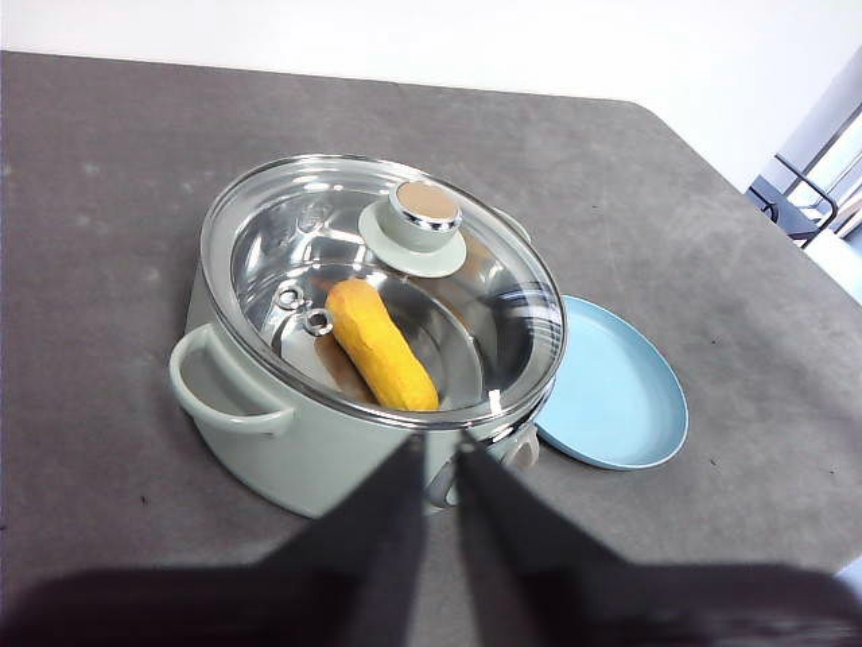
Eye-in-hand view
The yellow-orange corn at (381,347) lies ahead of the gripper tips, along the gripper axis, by 29.1 centimetres.
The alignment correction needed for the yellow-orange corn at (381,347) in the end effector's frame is 4.3 centimetres left and 9.4 centimetres down.
